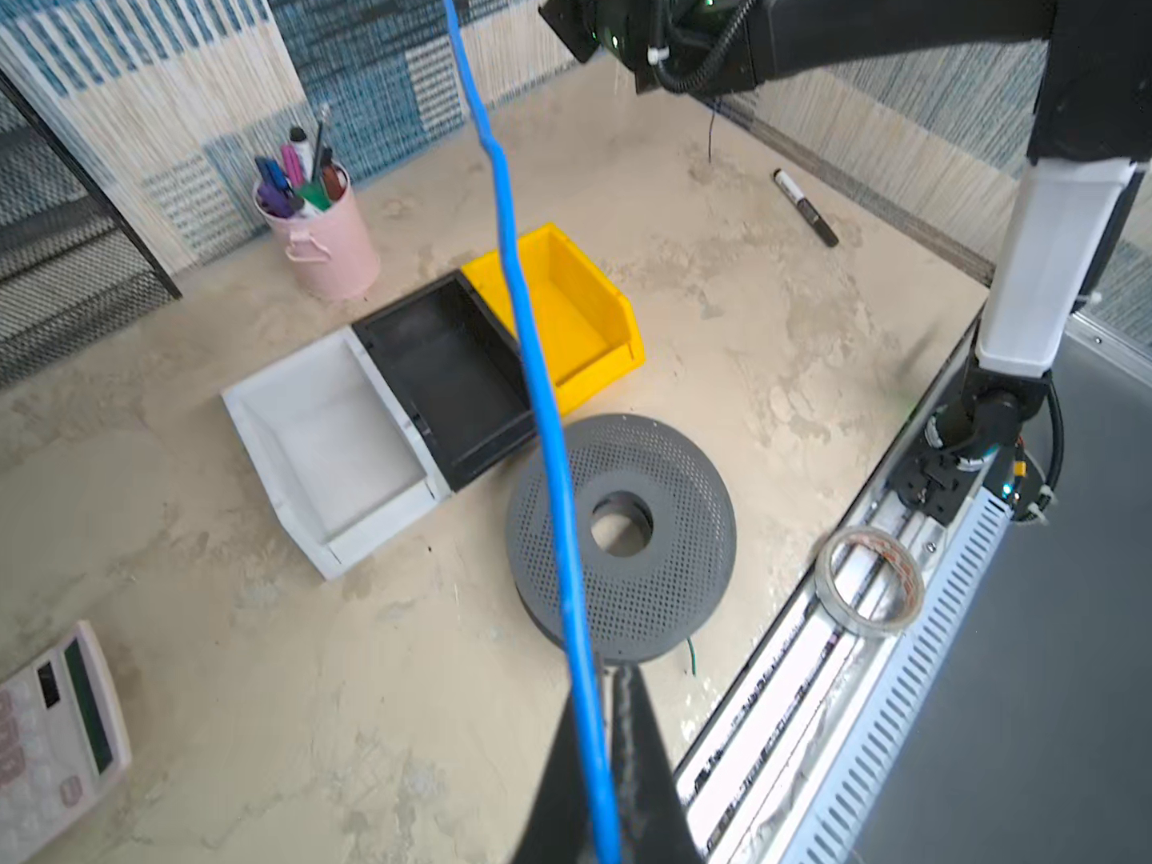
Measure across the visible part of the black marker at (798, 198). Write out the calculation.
Real span ≈ 14.4 cm
Opposite edges: (775, 170), (835, 245)
Apparent span = √((835 - 775)² + (245 - 170)²) = 96 px
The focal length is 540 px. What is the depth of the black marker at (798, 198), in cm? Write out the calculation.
Depth = focal length · real span / apparent span = 540 · 14.4 / 96 = 81.0 cm
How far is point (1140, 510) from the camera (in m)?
0.584
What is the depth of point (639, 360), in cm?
59.3
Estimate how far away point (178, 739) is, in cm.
42.1
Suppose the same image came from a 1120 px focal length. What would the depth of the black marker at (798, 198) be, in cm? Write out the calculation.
Depth = focal length · real span / apparent span = 1120 · 14.4 / 96 = 168.0 cm
